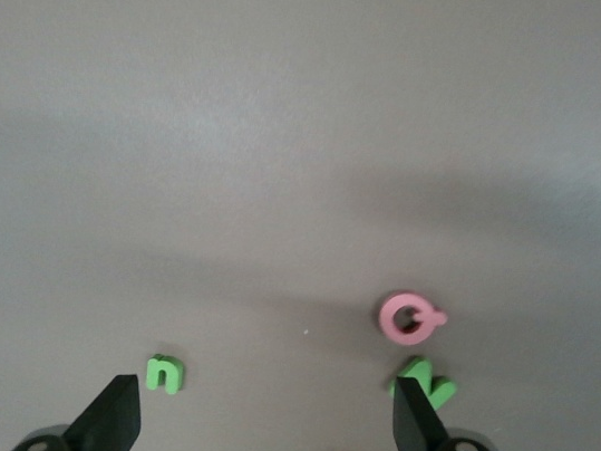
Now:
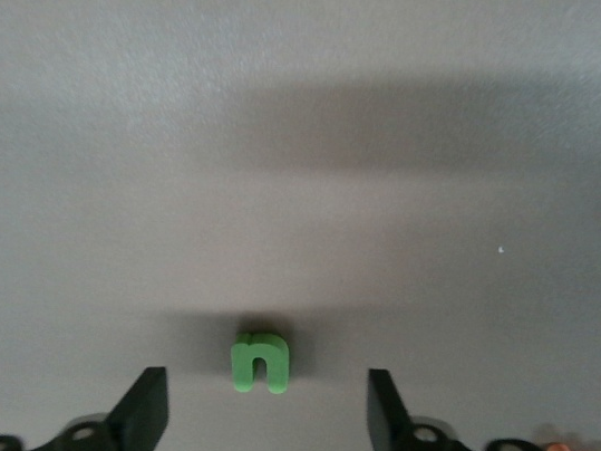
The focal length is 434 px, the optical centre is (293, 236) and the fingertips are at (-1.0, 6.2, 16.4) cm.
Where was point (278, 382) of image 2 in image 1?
[172, 387]
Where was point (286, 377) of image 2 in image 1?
[177, 385]
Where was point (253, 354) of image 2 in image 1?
[160, 367]
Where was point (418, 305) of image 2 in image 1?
[258, 355]
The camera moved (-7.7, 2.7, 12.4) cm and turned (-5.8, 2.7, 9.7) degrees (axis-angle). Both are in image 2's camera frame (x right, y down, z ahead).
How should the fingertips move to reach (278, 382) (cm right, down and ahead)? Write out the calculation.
Same point in image 1: (172, 387)
Lens distortion: small
Without the rotation = (172, 387) rotated by (5.8, -2.7, -9.7) degrees = (177, 360)
Parallax in x = 177 - 278 = -101 px
Pixels from centre = 177 - 293 = -116 px
Depth = (focal length * move right - pixels from centre * move ahead) / parallax = (434 * (-7.7) - (-116) * 12.4) / (-101) = (-3341.8 - (-1438.4)) / (-101) = -1903.4 / (-101) = 18.8 cm
Right of the camera = (x - centre x) * depth / focal length = (278 - 293) * 18.8 / 434 = -0.6 cm
Down from the camera = (y - centre y) * depth / focal length = (382 - 236) * 18.8 / 434 = 6.3 cm
Offset = (right, down, depth) - fingertips = (-0.6, 6.3, 18.8) - (-1.0, 6.2, 16.4) = (0.4, 0.1, 2.4) cm
Is that point where the fingertips would close? no
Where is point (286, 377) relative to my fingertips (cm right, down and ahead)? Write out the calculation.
Same point in image 1: (177, 385)
Lens distortion: small
Without the rotation = (177, 385) rotated by (5.8, -2.7, -9.7) degrees = (182, 358)
Parallax in x = 182 - 286 = -104 px
Pixels from centre = 182 - 293 = -111 px
Depth = (focal length * move right - pixels from centre * move ahead) / parallax = (434 * (-7.7) - (-111) * 12.4) / (-104) = (-3341.8 - (-1376.4)) / (-104) = -1965.4 / (-104) = 18.9 cm
Right of the camera = (x - centre x) * depth / focal length = (286 - 293) * 18.9 / 434 = -0.3 cm
Down from the camera = (y - centre y) * depth / focal length = (377 - 236) * 18.9 / 434 = 6.1 cm
Offset = (right, down, depth) - fingertips = (-0.3, 6.1, 18.9) - (-1.0, 6.2, 16.4) = (0.7, -0.1, 2.5) cm
Is that point where the fingertips would close? no
